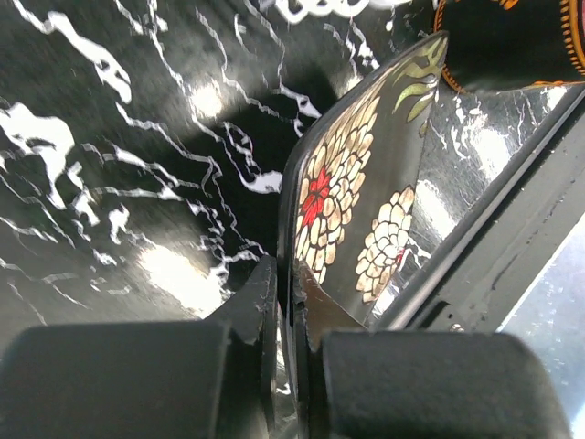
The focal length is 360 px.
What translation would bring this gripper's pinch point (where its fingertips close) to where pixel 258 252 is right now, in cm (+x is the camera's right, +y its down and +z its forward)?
(-2.5, 0.3, 12.0)

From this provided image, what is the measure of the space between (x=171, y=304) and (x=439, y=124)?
0.894 feet

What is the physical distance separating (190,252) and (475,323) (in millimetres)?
335

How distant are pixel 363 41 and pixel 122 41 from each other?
17.0 cm

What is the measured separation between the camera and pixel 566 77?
243 millimetres

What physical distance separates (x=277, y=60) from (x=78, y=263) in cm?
18.5

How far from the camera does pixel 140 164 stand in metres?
0.22

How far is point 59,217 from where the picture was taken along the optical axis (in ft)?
0.68

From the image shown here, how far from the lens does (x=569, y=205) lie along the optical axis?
0.44m

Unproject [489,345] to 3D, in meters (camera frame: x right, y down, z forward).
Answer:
(0.018, 0.012, 0.033)

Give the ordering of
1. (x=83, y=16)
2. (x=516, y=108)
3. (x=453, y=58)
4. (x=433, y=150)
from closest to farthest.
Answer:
(x=83, y=16)
(x=453, y=58)
(x=433, y=150)
(x=516, y=108)

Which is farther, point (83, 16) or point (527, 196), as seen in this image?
point (527, 196)

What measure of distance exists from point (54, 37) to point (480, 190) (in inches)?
14.71

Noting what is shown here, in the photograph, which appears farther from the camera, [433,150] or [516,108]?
[516,108]

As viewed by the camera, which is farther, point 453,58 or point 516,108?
point 516,108

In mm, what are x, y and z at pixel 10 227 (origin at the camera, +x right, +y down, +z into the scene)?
(-159, 2, 198)

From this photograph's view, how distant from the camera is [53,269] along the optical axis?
0.21 meters

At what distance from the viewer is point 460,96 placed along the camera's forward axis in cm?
32.7

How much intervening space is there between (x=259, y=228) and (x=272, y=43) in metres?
0.13

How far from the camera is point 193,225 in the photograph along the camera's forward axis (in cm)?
24.4

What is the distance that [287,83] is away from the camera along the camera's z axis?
252 mm

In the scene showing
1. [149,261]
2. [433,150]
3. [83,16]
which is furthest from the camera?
[433,150]

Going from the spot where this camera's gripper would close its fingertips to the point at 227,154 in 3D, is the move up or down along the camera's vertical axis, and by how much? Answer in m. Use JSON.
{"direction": "up", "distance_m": 0.066}

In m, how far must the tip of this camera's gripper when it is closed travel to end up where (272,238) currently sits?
0.12

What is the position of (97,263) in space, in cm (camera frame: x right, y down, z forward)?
(-12.3, 2.6, 22.2)

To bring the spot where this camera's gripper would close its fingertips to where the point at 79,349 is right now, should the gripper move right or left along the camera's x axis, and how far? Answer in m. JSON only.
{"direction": "left", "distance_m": 0.018}

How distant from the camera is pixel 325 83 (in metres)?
0.27
